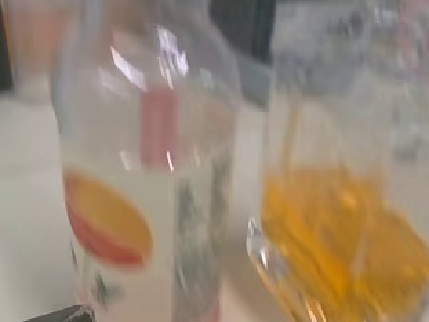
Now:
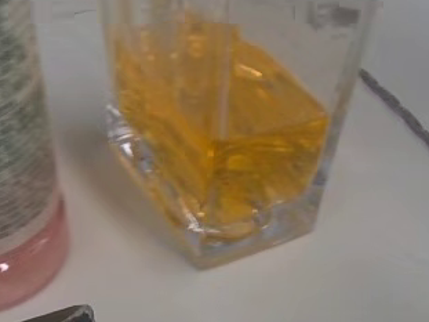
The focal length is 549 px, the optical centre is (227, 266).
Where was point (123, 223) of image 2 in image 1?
[258, 321]
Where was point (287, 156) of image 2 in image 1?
[399, 286]
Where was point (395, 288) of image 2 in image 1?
out of view
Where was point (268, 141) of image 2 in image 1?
[386, 274]
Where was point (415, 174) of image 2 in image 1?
out of view
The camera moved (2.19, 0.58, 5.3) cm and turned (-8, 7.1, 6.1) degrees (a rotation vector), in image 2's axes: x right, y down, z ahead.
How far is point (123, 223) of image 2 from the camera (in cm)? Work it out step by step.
Match in image 1: (258, 321)
Lens distortion: small
Corrected for the turn = (258, 321) rotated by (8, -7.1, -6.1) degrees = (191, 244)
Parallax in x = 191 - 123 = 68 px
Pixels from centre = 191 - 227 = -36 px
Depth = (focal length * move right - pixels from centre * move ahead) / parallax = (549 * 2.19 - (-36) * 5.3) / 68 = (1202.31 - (-190.8)) / 68 = 1393.11 / 68 = 20.5 cm
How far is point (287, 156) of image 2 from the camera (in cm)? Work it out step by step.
Match in image 1: (399, 286)
Lens distortion: small
Corrected for the turn = (399, 286) rotated by (8, -7.1, -6.1) degrees = (325, 195)
Parallax in y = 195 - 156 = 39 px
Pixels from centre = 195 - 266 = -71 px
Depth = (focal length * move down - pixels from centre * move ahead) / parallax = (549 * 0.58 - (-71) * 5.3) / 39 = (318.42 - (-376.3)) / 39 = 694.72 / 39 = 17.8 cm
